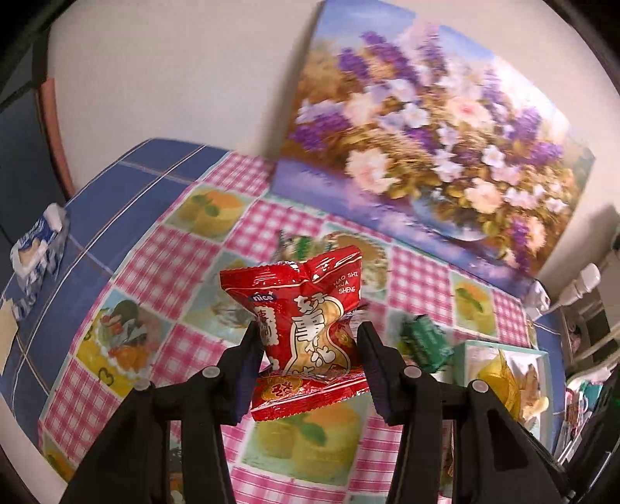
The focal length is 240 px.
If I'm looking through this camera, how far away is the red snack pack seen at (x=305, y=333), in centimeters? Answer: About 9.8 centimeters
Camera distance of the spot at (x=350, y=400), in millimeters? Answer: About 230 millimeters
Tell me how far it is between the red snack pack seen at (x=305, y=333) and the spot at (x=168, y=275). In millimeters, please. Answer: About 257 millimeters
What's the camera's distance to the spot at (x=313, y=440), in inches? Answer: About 7.8 inches
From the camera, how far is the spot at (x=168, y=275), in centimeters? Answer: About 27.6 centimeters
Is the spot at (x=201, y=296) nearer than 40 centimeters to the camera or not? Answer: Yes
